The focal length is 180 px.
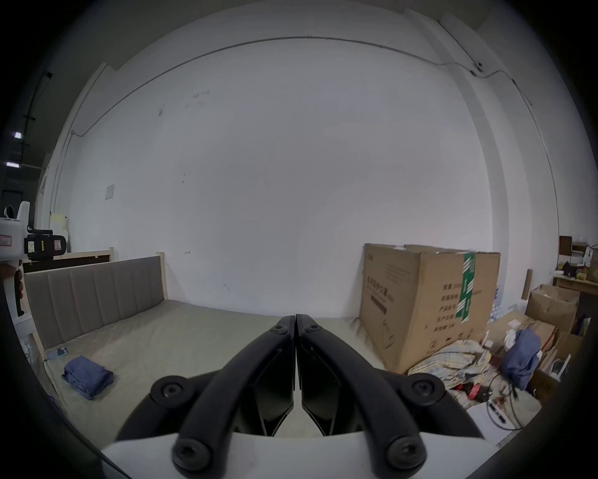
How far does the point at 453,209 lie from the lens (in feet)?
3.403

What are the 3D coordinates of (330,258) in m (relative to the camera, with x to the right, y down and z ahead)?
(0.201, 0.114, 1.105)

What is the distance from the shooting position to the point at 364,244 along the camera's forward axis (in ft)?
3.578

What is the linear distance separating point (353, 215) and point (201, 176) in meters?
1.125

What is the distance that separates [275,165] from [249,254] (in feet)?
2.005

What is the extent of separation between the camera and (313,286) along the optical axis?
111.5 centimetres

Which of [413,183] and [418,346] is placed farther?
[413,183]

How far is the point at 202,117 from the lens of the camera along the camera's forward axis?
1125 millimetres

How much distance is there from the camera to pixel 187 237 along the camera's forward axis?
1.152 meters

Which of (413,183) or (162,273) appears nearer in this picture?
(413,183)

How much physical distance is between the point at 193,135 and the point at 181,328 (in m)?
1.429

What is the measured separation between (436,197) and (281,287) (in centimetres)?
130.5

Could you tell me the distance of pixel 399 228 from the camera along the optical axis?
1073 mm

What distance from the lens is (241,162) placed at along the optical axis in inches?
43.98

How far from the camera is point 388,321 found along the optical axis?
65.1 cm

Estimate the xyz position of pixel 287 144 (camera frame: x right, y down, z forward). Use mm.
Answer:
(-83, -651, 1096)

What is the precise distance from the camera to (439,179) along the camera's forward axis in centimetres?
103.5

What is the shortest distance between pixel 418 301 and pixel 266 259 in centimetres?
89.0

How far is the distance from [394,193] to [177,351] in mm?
1529

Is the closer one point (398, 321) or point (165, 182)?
point (398, 321)

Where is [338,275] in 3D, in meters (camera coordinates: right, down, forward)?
(0.254, 0.228, 1.105)
